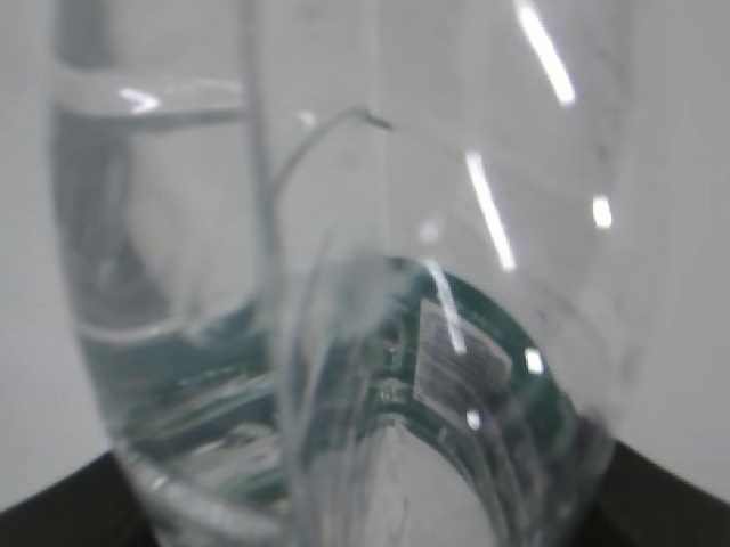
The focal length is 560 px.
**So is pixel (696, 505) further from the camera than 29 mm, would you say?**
yes

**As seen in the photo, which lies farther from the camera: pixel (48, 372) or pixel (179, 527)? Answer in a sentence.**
Pixel (48, 372) is the farther one.

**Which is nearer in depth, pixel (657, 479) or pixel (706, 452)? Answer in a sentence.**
Pixel (657, 479) is nearer.

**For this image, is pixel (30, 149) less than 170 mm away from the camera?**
no

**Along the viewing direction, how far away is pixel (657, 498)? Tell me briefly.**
68 mm from the camera.

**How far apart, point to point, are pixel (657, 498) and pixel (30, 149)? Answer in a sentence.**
I'd say 266 mm.

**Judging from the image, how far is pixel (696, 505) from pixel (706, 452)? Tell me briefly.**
About 257 mm.

